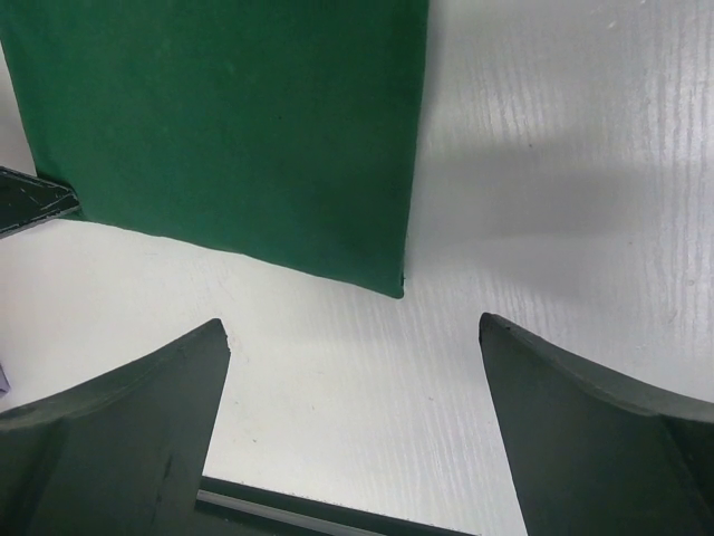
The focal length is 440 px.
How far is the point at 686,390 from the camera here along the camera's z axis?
0.16 meters

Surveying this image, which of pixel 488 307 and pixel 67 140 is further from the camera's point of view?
pixel 67 140

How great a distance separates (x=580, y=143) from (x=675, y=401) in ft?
0.34

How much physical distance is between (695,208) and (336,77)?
0.14m

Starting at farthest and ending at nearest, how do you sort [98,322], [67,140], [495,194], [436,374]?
[98,322] > [67,140] > [436,374] > [495,194]

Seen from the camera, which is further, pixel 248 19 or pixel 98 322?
pixel 98 322

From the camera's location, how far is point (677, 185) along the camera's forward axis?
0.14 meters

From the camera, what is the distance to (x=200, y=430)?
0.12 metres

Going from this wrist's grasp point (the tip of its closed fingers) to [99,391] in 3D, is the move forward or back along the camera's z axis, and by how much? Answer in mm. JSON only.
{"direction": "back", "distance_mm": 63}

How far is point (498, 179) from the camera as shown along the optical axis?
16.5 centimetres

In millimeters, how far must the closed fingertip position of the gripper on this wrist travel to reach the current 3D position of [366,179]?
68

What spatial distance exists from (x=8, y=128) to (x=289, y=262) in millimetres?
239

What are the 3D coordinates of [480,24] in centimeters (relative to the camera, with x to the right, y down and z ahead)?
(4.4, -8.8, 15.1)

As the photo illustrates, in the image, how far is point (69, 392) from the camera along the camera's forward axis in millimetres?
87

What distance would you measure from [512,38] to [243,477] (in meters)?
0.31

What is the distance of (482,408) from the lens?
0.659 feet

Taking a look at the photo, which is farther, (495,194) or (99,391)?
(495,194)

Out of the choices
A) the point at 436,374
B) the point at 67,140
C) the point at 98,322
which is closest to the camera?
the point at 436,374

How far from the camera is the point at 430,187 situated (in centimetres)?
17.8

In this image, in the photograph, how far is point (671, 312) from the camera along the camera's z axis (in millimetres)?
153

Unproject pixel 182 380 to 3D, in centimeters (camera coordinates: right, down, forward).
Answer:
(-4.4, 2.7, 10.9)

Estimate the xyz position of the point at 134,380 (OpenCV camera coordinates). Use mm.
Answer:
(-48, 23, 92)

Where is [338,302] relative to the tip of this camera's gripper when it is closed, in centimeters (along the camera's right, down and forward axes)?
(-0.8, -0.4, 6.9)

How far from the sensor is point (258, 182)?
0.683ft

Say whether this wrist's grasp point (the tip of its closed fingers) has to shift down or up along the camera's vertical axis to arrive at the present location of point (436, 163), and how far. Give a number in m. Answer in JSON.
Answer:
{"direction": "up", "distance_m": 0.062}

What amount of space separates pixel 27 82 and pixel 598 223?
317mm

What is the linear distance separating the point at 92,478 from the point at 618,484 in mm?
88
